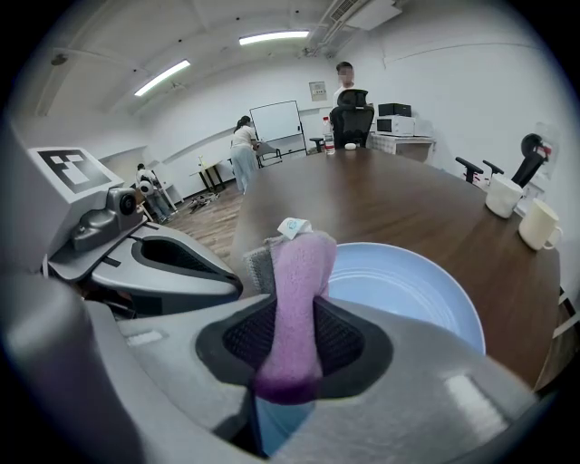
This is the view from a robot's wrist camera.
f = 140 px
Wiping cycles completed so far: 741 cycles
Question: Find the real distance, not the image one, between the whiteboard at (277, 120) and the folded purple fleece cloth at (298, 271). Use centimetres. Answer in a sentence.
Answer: Taking depth into account, the whiteboard at (277, 120) and the folded purple fleece cloth at (298, 271) are 421.8 centimetres apart.

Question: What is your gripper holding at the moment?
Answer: a purple and grey cloth

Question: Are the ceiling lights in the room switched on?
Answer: Yes, the ceiling lights are on.

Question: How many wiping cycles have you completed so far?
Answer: 741 cycles

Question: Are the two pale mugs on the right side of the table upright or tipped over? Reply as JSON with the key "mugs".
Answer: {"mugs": "upright"}

